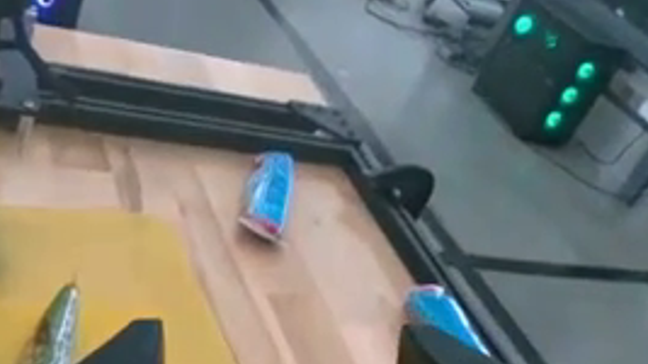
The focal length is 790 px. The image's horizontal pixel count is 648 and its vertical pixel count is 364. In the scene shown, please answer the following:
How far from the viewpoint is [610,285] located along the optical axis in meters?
2.770

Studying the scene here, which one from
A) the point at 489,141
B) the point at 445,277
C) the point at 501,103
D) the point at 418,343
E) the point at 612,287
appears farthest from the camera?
the point at 501,103

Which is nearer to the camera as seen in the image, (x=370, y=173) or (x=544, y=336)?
(x=370, y=173)

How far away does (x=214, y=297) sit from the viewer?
540 mm

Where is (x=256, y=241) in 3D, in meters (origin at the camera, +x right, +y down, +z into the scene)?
(-0.055, 0.047, 0.617)

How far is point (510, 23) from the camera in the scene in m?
3.794

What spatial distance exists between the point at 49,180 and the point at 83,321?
152 mm

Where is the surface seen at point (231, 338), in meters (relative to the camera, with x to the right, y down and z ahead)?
(-0.062, 0.104, 0.512)

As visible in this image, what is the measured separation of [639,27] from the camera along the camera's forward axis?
11.897ft

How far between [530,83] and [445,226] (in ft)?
4.044

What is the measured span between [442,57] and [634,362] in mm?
2049

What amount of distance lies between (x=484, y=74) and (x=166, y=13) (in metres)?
1.548

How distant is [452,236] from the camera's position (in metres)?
2.620

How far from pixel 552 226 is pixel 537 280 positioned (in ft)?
1.374

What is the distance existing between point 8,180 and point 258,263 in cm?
19.7

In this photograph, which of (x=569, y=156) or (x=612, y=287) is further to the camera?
(x=569, y=156)

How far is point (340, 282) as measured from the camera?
0.617 m

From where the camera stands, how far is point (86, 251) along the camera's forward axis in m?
0.460

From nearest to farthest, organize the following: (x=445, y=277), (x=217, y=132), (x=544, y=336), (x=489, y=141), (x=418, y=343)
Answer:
(x=418, y=343), (x=445, y=277), (x=217, y=132), (x=544, y=336), (x=489, y=141)

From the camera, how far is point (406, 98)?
3445 mm

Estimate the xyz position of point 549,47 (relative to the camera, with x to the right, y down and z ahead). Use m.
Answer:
(0.947, -0.570, 3.577)

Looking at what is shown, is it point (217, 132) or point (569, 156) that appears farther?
point (569, 156)

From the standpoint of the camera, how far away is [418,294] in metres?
0.610
